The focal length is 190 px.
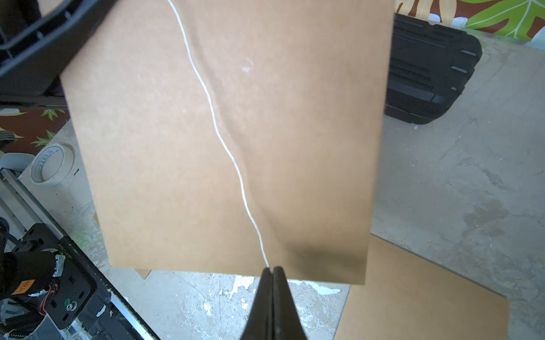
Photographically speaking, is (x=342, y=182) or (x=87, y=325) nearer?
(x=342, y=182)

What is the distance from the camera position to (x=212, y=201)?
10.9 cm

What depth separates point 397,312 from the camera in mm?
253

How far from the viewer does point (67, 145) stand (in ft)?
1.477

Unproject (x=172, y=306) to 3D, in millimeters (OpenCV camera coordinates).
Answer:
(-157, 202, 303)

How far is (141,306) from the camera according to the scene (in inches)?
12.19

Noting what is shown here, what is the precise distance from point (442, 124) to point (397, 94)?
11.7cm

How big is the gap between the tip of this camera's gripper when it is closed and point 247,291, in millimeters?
235

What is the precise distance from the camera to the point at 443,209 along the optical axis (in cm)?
28.5

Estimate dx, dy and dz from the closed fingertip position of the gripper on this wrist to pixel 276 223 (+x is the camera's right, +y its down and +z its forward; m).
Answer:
(0.002, -0.023, 0.010)

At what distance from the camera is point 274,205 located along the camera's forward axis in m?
0.103

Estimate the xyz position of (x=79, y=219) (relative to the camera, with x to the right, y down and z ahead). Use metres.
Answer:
(-0.384, 0.094, 0.381)

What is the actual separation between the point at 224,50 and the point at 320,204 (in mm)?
84

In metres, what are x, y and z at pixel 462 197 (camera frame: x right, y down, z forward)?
(0.287, 0.040, 0.286)

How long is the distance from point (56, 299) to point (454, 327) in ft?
1.979

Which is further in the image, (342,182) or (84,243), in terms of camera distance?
(84,243)

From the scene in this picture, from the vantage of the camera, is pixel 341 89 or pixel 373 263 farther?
pixel 373 263

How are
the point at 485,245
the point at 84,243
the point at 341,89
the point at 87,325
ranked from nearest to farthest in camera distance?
the point at 341,89 < the point at 485,245 < the point at 87,325 < the point at 84,243

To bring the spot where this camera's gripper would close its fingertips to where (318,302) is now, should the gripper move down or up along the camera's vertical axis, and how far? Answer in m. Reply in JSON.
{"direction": "down", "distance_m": 0.126}

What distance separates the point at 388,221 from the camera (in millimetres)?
291

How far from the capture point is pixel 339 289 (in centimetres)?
27.3

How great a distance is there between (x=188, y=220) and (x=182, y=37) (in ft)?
0.297

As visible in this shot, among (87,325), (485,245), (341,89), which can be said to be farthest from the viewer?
(87,325)

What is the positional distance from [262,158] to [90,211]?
46.5cm

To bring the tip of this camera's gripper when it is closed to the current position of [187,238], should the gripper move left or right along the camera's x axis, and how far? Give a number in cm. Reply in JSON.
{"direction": "left", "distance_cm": 5.2}

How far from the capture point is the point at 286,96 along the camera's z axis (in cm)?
9.0
